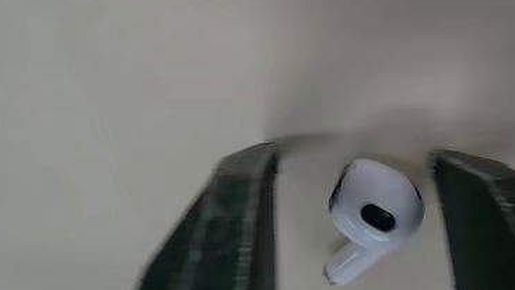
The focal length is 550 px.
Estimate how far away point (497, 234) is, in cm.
7.5
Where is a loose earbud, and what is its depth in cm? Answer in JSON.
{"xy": [372, 216], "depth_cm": 10.6}
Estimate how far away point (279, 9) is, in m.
0.099
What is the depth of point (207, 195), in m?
0.077
